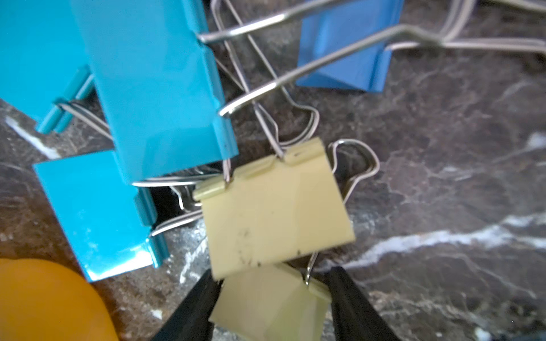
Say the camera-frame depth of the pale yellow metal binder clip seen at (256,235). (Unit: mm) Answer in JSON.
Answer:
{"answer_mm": 66}
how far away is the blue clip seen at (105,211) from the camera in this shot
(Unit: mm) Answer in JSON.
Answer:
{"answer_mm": 78}
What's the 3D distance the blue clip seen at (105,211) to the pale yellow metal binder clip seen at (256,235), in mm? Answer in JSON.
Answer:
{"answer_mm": 64}
